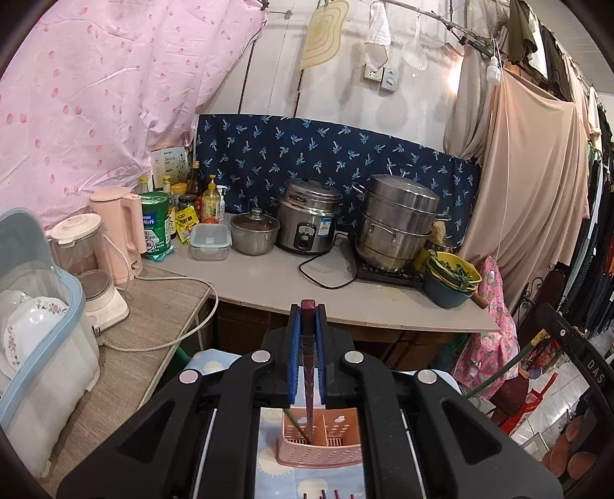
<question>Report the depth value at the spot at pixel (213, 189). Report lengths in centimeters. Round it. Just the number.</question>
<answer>94</answer>
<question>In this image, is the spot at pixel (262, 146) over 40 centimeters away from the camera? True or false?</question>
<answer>True.</answer>
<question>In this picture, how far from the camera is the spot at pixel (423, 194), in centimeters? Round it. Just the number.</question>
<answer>71</answer>
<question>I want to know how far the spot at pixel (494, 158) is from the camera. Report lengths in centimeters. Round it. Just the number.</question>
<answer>83</answer>
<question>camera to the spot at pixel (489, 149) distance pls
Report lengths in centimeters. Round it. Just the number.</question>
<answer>84</answer>
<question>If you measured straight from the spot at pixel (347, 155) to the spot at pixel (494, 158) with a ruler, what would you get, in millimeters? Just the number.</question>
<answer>759</answer>
